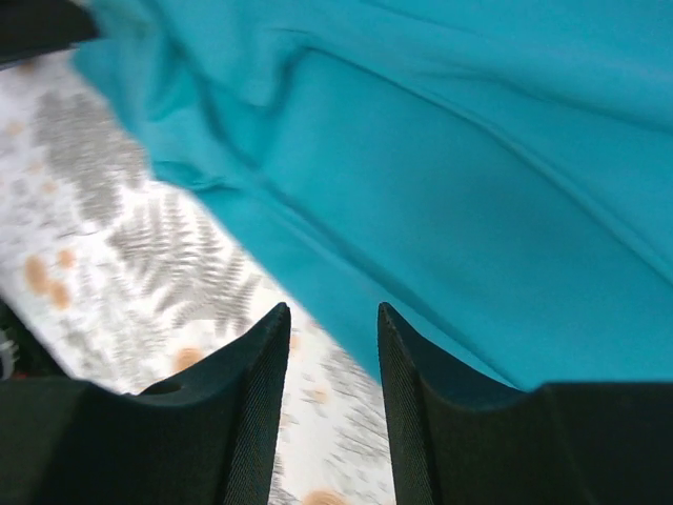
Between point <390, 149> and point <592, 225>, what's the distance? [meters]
0.11 m

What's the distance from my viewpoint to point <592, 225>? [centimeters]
19 cm

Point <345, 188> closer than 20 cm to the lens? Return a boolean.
false

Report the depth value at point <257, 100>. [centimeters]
25 cm

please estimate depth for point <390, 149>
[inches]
9 in

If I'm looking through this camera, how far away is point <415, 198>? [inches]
9 in

